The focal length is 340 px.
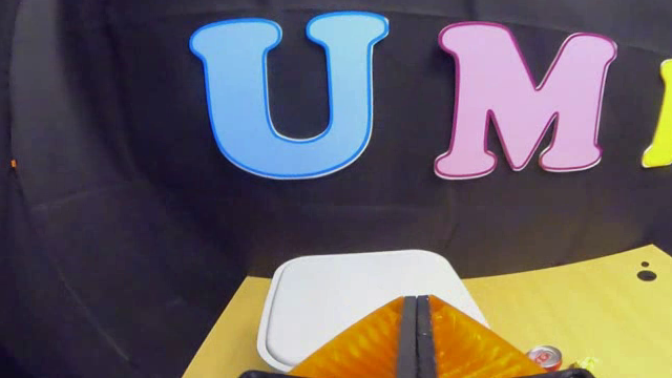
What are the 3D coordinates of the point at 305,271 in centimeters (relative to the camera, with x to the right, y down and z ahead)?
(-4.2, 11.7, 41.1)

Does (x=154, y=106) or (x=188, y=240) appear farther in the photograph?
(x=188, y=240)

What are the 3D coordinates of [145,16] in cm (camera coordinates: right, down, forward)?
(-38.3, -32.8, 47.8)

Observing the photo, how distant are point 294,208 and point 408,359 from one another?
0.56 meters

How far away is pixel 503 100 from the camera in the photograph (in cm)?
50.5

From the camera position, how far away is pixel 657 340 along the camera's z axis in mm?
384

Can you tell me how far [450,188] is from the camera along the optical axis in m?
0.60

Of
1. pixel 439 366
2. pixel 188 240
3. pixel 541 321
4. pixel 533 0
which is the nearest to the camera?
pixel 439 366

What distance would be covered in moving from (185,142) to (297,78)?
0.856ft

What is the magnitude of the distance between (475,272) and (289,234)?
1.409 ft

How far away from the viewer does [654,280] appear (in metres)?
0.54

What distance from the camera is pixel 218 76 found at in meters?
0.52

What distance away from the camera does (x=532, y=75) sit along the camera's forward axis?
0.48m

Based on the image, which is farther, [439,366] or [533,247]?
[533,247]

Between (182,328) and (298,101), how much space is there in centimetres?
71.2

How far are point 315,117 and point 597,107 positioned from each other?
540 mm

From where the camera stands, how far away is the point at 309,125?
0.56 m

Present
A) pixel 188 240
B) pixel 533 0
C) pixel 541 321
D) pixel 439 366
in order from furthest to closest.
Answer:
pixel 188 240
pixel 541 321
pixel 533 0
pixel 439 366

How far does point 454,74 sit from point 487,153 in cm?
17.9

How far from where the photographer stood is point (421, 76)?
507mm

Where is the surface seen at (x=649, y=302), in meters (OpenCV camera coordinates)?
(0.682, 0.356, 0.488)

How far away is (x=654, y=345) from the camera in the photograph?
0.38 metres

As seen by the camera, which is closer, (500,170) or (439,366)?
(439,366)
